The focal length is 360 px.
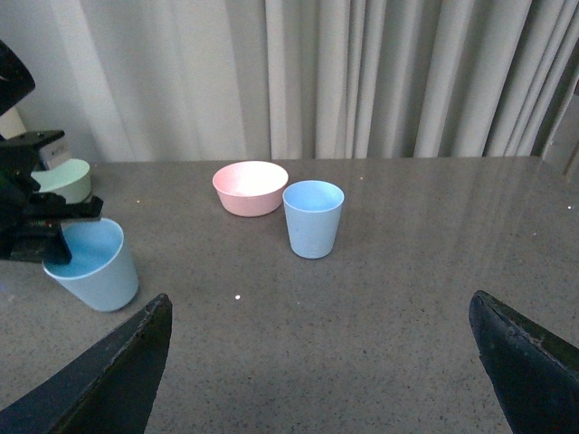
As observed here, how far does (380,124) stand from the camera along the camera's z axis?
0.728m

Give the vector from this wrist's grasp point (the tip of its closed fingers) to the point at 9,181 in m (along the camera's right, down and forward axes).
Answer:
(-0.221, -0.053, 0.171)

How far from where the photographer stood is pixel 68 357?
1.160ft

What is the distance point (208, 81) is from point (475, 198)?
0.516 m

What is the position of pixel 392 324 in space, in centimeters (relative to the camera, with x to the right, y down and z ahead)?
(11.0, 11.1, 38.7)

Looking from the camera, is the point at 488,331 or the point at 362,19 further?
the point at 362,19

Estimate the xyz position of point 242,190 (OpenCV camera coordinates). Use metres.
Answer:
(-0.082, -0.054, 0.632)

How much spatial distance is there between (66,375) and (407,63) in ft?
2.327

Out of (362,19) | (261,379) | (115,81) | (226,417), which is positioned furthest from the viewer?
(115,81)

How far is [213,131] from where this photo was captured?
72.0 centimetres

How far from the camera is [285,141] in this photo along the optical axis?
2.366 ft

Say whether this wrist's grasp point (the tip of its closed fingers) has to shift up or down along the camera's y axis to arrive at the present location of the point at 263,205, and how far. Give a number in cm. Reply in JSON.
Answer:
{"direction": "up", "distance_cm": 4.6}

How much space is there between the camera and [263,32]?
0.613 meters

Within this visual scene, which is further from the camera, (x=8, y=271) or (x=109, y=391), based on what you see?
(x=8, y=271)

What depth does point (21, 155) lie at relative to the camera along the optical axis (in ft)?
0.905

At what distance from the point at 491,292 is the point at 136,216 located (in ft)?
1.683

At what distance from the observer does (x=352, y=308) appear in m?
0.406

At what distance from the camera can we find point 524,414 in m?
0.080

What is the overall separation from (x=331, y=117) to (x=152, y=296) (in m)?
0.460

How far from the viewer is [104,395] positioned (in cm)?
6.8

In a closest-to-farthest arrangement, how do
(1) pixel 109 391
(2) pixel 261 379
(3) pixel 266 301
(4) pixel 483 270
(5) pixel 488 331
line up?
(1) pixel 109 391, (5) pixel 488 331, (2) pixel 261 379, (3) pixel 266 301, (4) pixel 483 270

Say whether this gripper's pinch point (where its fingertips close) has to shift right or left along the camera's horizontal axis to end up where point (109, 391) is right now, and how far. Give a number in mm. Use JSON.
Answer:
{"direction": "left", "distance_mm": 43}

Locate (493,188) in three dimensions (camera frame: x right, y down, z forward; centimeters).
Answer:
(36.4, -5.9, 63.9)

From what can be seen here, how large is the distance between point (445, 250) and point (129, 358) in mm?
486

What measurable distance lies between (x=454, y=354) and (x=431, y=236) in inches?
8.05

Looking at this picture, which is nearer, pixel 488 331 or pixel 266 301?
pixel 488 331

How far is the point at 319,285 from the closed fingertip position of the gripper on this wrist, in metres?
0.342
